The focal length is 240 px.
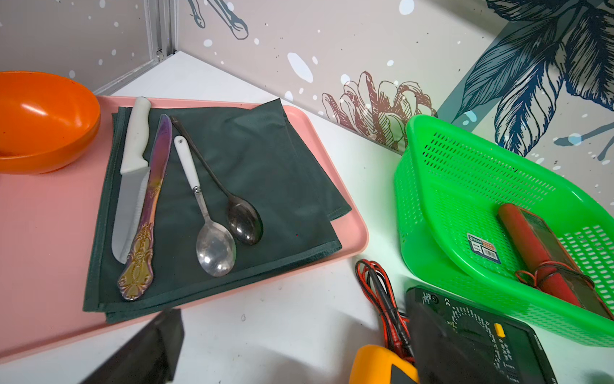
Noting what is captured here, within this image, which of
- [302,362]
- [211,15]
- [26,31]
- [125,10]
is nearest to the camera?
[302,362]

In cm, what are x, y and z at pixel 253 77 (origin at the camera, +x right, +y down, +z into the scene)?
(-11.0, -22.2, 48.5)

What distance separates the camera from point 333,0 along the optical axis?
0.392m

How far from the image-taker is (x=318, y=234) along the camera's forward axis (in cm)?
29.6

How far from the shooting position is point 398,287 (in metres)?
0.314

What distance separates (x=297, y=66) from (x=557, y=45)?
0.419 metres

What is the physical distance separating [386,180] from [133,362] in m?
0.414

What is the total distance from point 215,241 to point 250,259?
0.132 feet

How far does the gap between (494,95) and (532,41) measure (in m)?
0.086

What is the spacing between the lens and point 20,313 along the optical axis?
0.176m

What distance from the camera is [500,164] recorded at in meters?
0.429

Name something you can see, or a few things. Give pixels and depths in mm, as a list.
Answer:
- tray (29, 266): 192 mm

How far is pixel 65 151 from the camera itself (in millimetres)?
205

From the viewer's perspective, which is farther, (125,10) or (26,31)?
(125,10)

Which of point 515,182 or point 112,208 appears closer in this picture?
point 112,208

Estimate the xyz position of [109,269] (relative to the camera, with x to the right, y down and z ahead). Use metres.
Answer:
(-0.171, 0.062, 0.207)

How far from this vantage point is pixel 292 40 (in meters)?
0.436

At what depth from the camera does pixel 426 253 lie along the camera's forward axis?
0.297 metres
